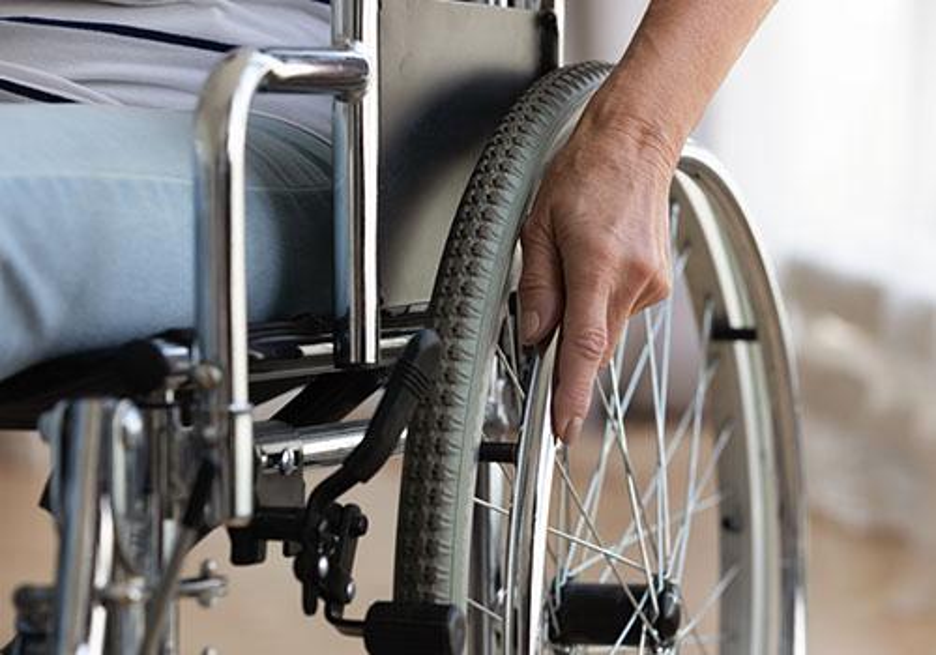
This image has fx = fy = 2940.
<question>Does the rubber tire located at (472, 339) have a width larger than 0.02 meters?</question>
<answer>Yes.</answer>
